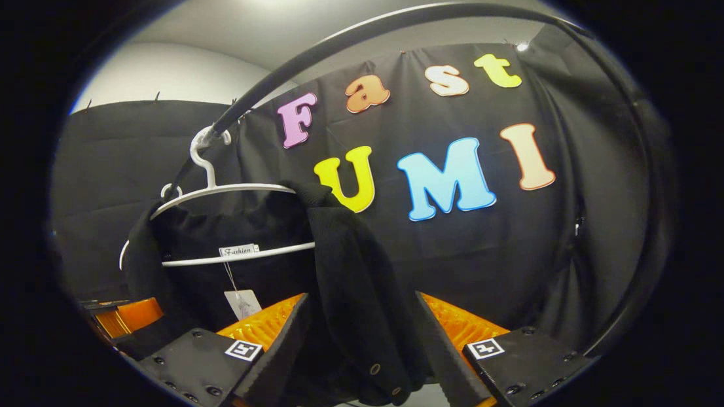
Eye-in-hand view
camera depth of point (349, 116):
96.5 cm
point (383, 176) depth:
88.4 cm
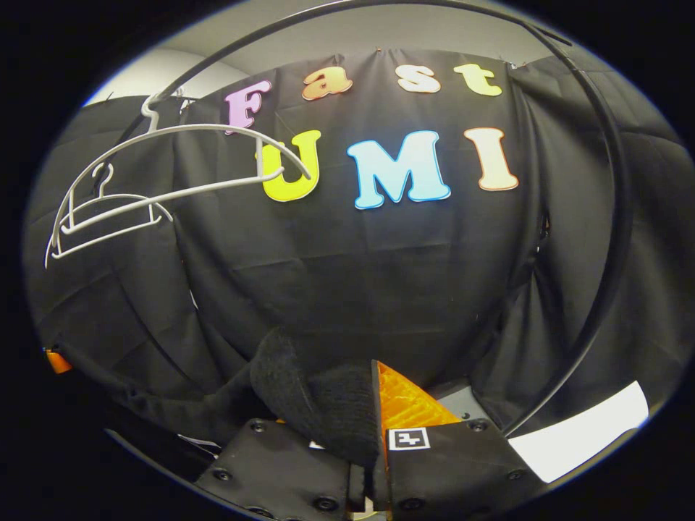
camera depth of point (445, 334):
84.4 cm
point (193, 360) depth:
95.8 cm
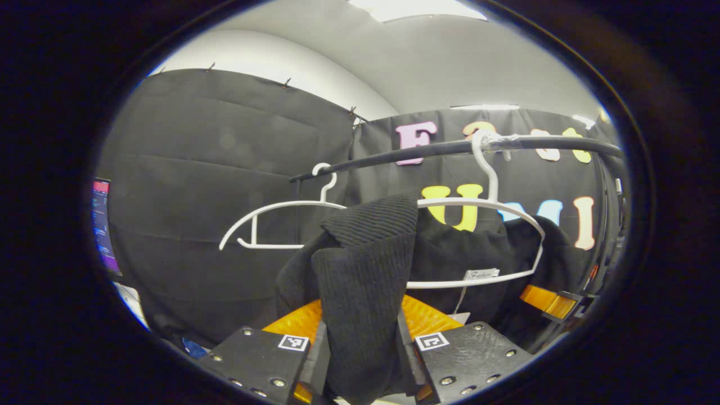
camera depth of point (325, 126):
113.1 cm
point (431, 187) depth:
96.2 cm
